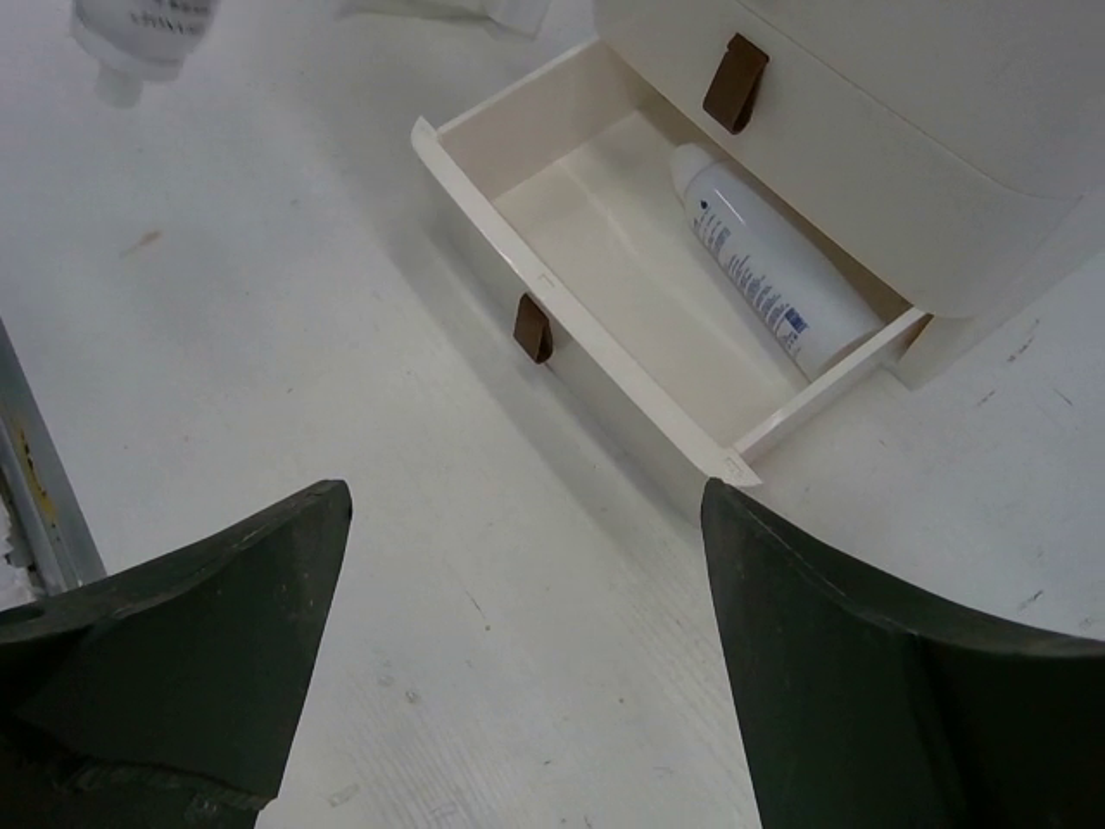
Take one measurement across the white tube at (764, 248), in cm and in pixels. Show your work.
Actual span ≈ 4.5 cm
Endpoints: (729, 277), (794, 225)
Span in the image = √((794 − 729)² + (277 − 225)²) = 83 px
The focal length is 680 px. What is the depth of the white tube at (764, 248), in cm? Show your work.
Distance = focal length × actual span ÷ span in the image = 680 × 4.5 ÷ 83 = 36.9 cm
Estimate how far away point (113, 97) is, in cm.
51.8
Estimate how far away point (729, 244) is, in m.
0.38
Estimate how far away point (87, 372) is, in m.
0.42
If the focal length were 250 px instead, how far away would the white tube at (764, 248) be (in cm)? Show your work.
Distance = focal length × actual span ÷ span in the image = 250 × 4.5 ÷ 83 = 13.6 cm
